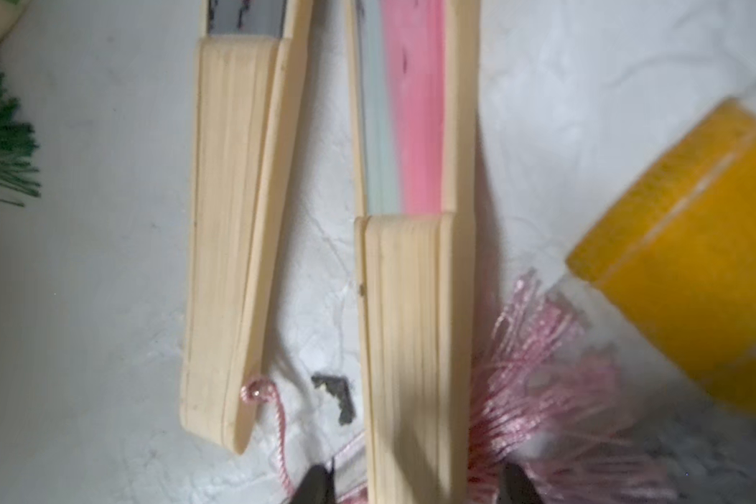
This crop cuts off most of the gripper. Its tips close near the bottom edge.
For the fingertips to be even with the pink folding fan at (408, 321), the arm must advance 2.4 cm.
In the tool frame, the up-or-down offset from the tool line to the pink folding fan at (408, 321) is 2.2 cm up.
